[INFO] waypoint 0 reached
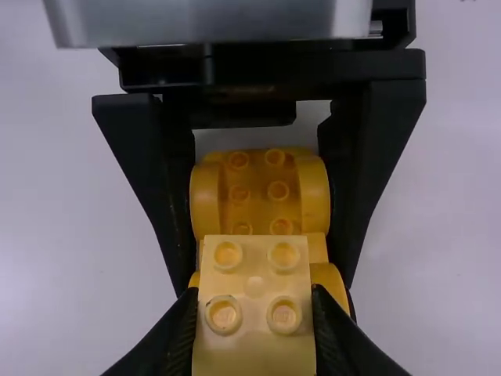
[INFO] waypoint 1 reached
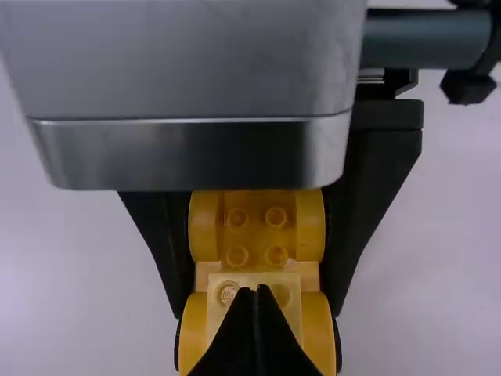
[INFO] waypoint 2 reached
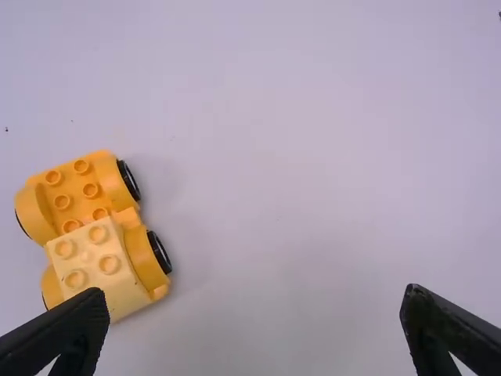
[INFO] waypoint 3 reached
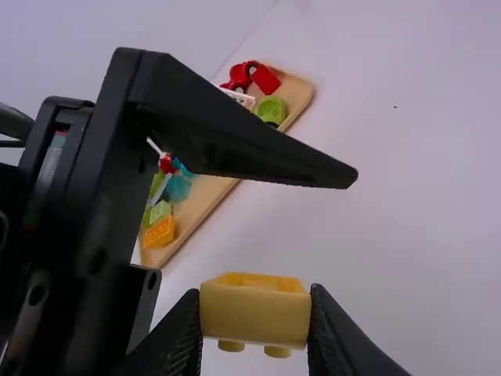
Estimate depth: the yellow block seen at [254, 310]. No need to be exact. Approximately 3 in
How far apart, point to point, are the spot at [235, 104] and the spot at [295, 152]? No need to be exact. Approximately 1 in
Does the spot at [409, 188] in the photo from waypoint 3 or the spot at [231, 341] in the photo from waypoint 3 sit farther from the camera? The spot at [409, 188] in the photo from waypoint 3
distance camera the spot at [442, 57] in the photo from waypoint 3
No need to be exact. Approximately 12 in
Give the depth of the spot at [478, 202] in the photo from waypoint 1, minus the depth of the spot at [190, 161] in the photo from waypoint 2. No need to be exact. -2 in
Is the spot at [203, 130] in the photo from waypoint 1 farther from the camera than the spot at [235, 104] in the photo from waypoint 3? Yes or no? No
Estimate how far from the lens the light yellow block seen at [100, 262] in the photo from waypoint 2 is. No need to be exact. Approximately 6 in
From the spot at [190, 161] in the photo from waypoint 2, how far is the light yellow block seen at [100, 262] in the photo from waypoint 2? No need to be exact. Approximately 3 in
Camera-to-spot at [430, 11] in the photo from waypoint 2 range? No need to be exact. Approximately 11 in
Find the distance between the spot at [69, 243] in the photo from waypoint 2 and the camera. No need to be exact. Approximately 6 in
